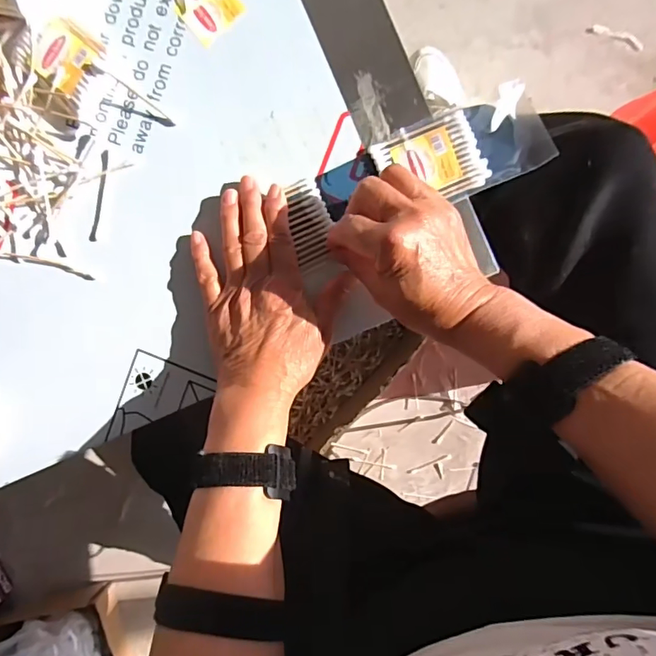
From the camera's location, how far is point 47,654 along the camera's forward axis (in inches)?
27.39

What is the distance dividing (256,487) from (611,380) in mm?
213

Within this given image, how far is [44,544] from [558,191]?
0.989m

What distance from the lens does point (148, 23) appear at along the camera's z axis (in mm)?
377

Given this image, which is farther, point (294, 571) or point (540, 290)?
point (540, 290)

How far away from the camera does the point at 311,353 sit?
1.158 feet

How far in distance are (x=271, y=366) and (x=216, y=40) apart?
10.17 inches

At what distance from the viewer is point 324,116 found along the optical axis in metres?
0.380

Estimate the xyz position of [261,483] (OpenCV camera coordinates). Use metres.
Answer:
(-0.043, 0.100, 0.300)

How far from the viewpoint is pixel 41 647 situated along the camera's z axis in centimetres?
69.3

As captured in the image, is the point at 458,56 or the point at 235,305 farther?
the point at 458,56

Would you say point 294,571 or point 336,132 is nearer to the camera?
point 294,571

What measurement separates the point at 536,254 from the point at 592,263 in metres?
0.046

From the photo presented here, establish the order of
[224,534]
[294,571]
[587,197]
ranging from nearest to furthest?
1. [224,534]
2. [294,571]
3. [587,197]

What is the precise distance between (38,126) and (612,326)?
0.458m

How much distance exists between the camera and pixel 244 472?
299 mm

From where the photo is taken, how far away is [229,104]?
380mm

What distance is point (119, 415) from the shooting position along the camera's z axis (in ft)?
1.252

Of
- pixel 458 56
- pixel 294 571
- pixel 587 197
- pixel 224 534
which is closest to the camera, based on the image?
pixel 224 534

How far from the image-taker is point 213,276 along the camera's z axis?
1.202 feet

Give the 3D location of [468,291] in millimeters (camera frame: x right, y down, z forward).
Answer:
(88, -23, 315)

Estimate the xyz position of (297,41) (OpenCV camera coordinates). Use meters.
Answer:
(-0.025, -0.221, 0.379)

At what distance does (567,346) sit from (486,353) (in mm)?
44
